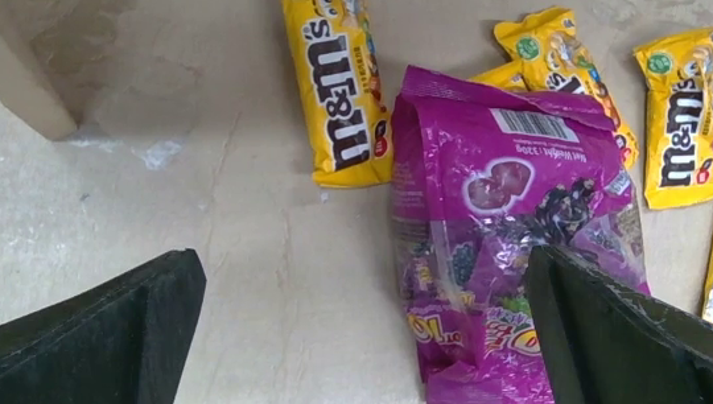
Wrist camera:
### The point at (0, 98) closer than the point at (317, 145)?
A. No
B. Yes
B

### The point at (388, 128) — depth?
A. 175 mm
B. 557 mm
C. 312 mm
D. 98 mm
C

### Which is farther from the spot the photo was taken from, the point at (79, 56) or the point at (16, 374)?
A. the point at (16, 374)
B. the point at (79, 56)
B

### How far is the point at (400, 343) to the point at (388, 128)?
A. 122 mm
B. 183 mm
A

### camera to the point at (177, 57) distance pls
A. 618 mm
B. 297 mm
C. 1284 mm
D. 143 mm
B

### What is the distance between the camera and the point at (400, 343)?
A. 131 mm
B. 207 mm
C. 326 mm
C

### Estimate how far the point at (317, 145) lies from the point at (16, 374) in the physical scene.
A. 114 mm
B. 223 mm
B

